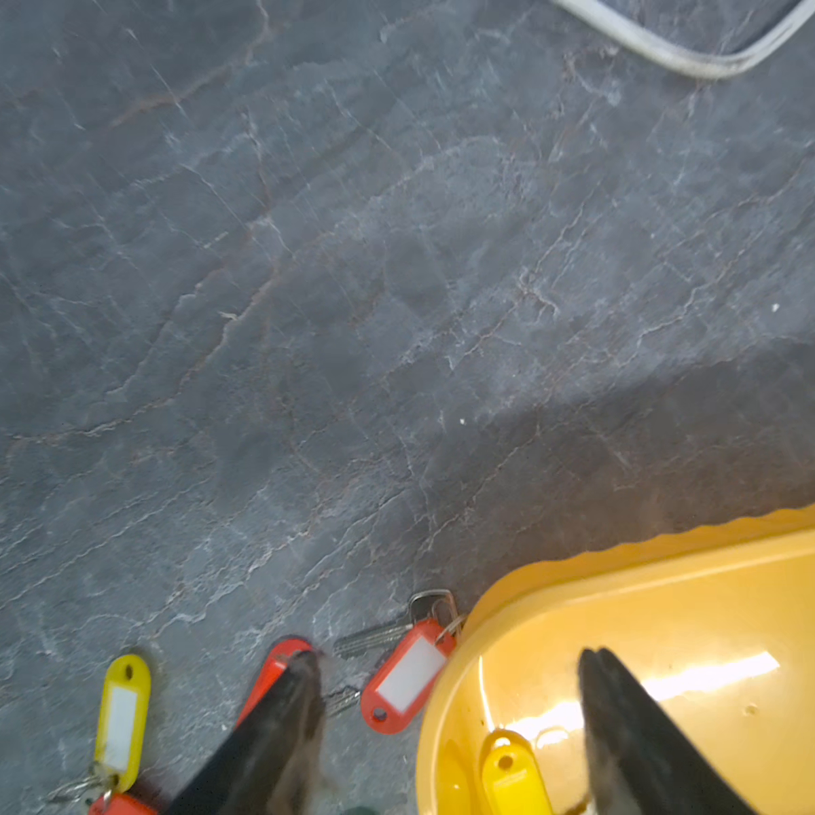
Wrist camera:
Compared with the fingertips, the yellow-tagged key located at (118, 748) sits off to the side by 133 millimetres to the left.
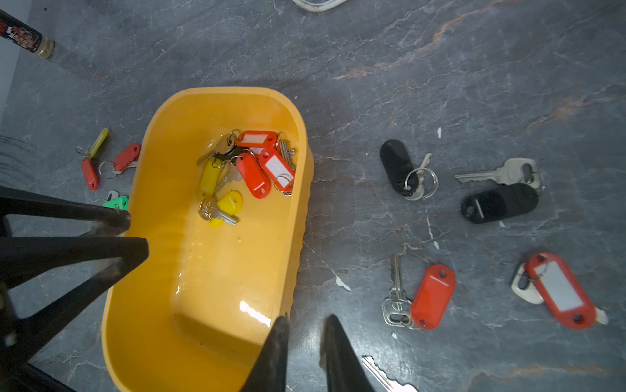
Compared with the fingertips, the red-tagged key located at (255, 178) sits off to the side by 55 millimetres to the left.
